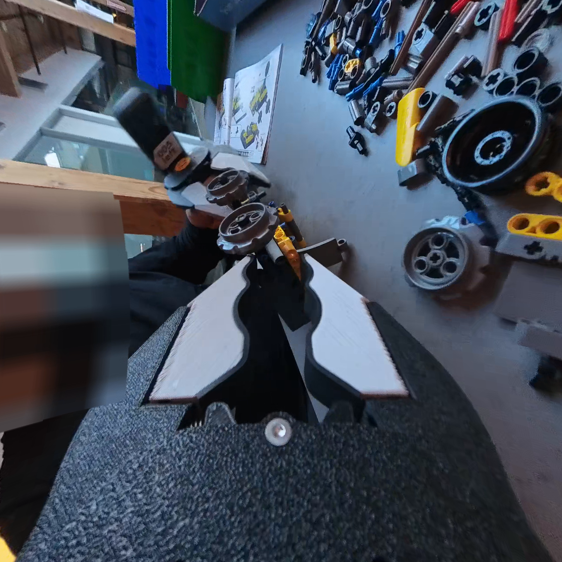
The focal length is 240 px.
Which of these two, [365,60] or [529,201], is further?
[365,60]

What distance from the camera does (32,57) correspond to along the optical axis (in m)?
4.34

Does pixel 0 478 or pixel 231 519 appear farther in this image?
pixel 0 478

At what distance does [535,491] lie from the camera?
0.09 metres

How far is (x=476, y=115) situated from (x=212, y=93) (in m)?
0.63

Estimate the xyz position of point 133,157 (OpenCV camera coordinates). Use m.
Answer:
(-2.532, -2.121, 4.043)

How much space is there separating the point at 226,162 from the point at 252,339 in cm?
26.8

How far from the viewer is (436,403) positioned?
61 mm

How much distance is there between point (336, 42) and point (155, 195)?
39.02 inches

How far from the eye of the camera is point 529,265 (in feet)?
0.30

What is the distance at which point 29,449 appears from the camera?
0.27 m

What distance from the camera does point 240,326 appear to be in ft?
0.28

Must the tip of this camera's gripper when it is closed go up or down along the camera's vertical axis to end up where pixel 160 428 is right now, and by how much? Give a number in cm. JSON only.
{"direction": "down", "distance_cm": 4.9}

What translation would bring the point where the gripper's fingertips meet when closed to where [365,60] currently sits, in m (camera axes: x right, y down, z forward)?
(0.058, -0.136, 0.008)

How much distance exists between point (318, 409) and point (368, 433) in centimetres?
19.1

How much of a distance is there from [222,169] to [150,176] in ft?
15.52

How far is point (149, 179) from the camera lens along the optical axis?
13.398 feet

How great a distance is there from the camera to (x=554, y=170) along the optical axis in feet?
0.28

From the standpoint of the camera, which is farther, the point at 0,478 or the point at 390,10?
the point at 0,478

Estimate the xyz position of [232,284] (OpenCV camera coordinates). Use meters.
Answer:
(-0.022, 0.002, 0.107)

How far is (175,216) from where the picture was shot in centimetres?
103.8

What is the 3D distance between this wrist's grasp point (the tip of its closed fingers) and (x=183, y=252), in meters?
0.42

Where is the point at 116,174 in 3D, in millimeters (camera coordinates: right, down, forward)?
(-2737, -1769, 3920)

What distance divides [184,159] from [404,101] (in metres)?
0.28

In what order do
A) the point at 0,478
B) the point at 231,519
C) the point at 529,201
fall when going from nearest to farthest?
the point at 231,519, the point at 529,201, the point at 0,478

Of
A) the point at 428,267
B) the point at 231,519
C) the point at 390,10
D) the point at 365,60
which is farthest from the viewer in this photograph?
the point at 365,60

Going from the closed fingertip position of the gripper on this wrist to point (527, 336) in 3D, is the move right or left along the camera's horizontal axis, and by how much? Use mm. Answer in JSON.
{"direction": "right", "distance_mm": 87}
